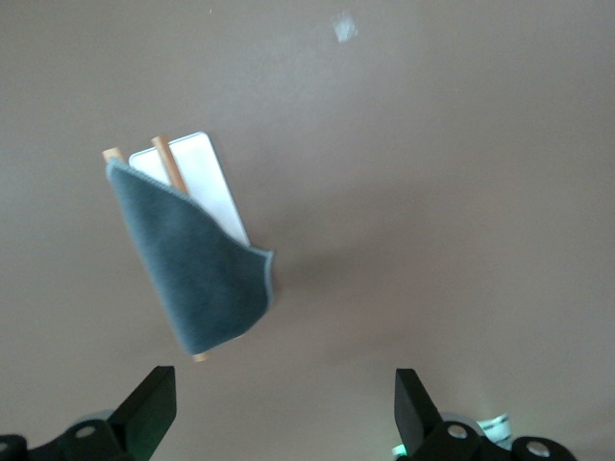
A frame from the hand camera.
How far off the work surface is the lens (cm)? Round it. 51 centimeters
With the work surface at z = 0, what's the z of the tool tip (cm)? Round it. 36 centimeters
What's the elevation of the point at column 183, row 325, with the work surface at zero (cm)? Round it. 14 centimeters
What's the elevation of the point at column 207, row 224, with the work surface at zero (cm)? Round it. 10 centimeters
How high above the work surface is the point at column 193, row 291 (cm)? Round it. 13 centimeters
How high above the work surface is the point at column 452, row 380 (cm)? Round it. 0 centimeters
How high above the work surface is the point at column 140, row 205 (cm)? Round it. 13 centimeters
